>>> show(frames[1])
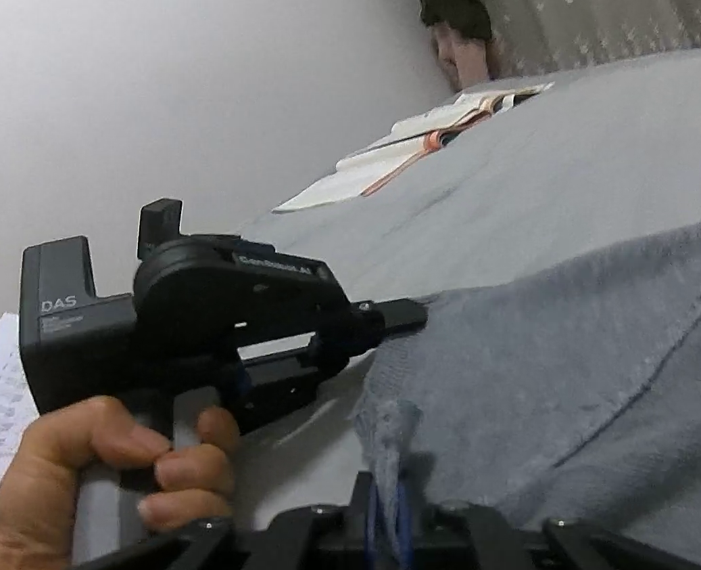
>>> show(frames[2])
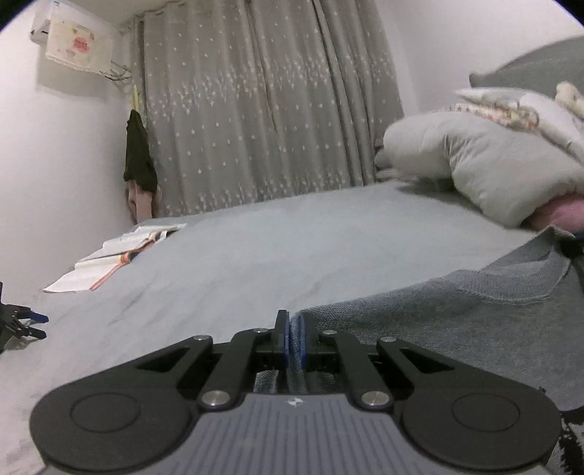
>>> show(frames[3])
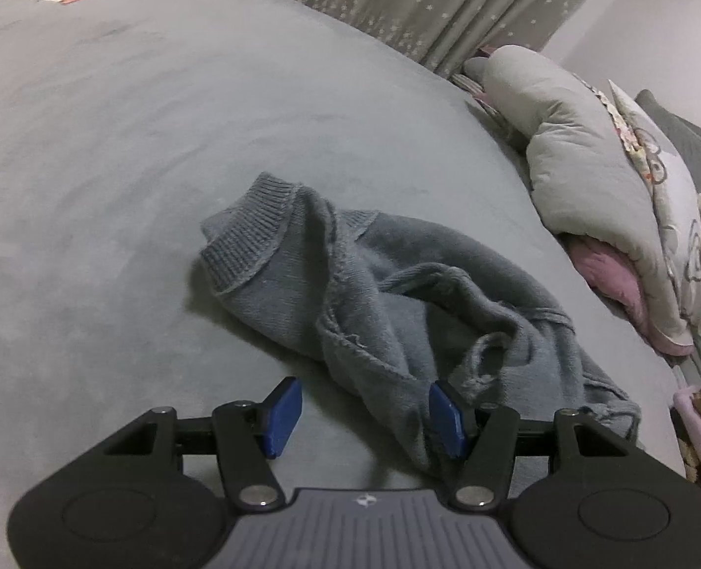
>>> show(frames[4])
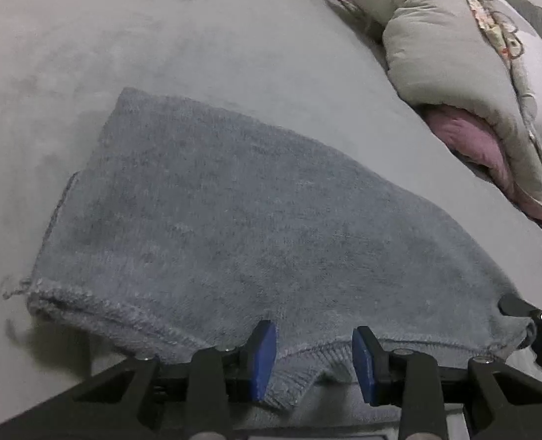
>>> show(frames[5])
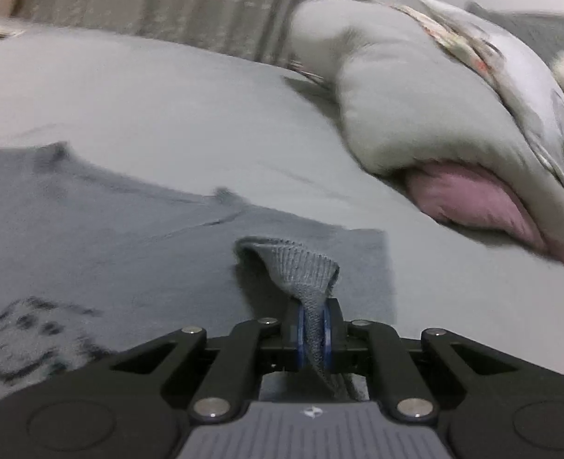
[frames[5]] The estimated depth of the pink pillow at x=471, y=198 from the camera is 413 mm.
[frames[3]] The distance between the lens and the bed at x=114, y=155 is 217 mm.
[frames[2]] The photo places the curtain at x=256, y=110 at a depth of 2027 mm.
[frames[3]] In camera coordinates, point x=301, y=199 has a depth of 180 mm.
